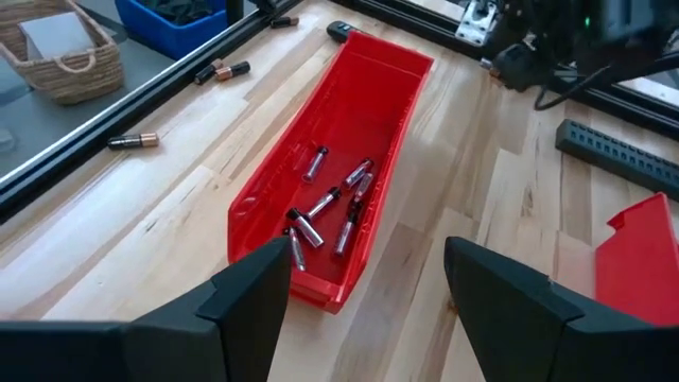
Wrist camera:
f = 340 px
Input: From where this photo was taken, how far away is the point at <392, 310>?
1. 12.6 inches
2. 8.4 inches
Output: 1
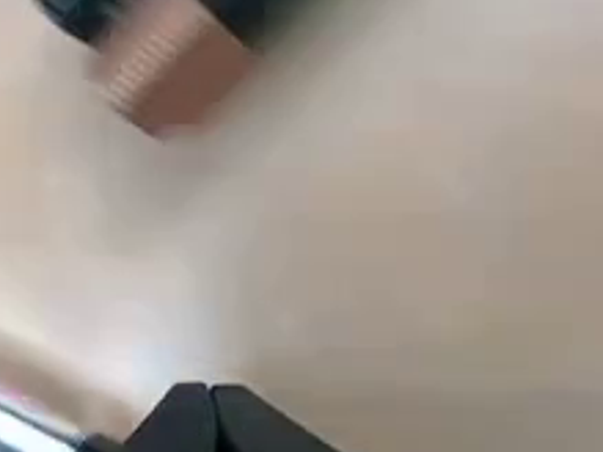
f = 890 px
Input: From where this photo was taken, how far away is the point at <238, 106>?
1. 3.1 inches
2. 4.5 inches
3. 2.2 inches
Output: 2
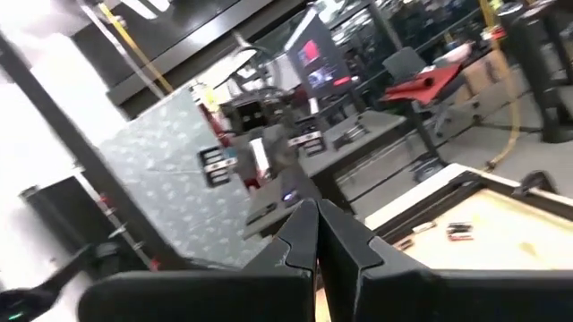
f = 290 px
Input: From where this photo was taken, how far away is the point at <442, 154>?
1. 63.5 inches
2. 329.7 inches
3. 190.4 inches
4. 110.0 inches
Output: 4
